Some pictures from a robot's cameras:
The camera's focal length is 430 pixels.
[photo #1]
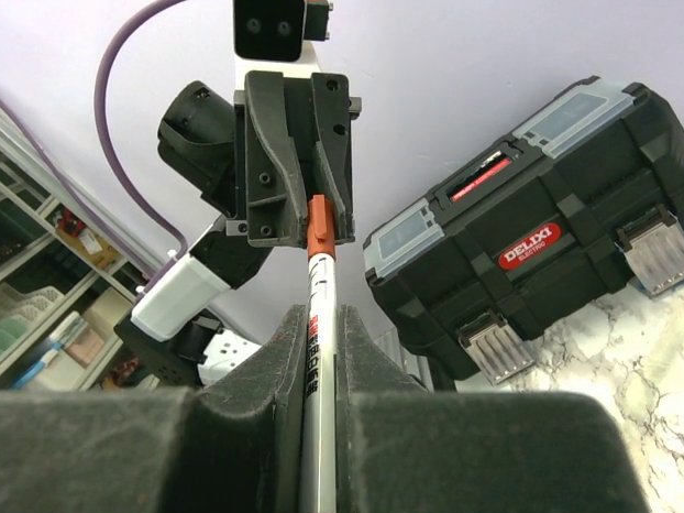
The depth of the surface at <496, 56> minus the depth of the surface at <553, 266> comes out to 3.5 inches.
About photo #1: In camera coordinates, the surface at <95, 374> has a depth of 89.5 inches.
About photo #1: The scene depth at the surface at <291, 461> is 2.6 inches.
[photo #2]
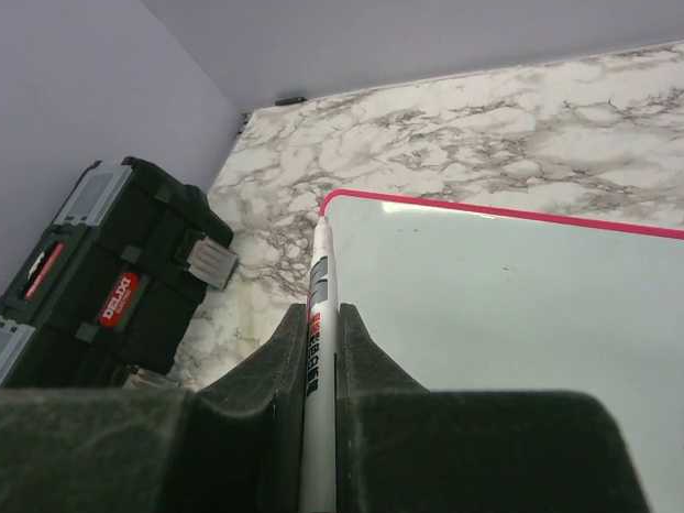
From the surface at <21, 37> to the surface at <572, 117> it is 32.0 inches.
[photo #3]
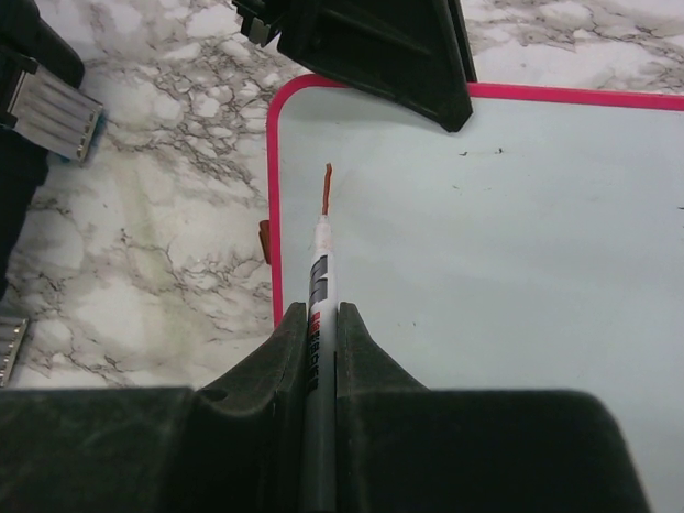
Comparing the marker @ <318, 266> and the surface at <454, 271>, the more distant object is the surface at <454, 271>.
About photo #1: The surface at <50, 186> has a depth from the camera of 28.5 inches.
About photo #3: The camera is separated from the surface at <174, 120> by 17.0 inches.
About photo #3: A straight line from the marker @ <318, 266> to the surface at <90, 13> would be 19.7 inches long.
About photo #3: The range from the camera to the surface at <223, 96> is 16.9 inches.
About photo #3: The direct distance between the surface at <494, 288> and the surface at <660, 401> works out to 4.5 inches.
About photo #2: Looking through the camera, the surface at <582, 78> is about 22.9 inches away.
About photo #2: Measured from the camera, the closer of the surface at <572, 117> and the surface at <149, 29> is the surface at <572, 117>.
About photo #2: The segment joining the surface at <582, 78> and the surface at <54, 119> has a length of 31.8 inches.
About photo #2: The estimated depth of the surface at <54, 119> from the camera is 27.6 inches.
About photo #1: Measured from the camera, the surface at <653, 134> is 18.0 inches away.
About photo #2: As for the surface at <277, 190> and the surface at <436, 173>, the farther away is the surface at <277, 190>.
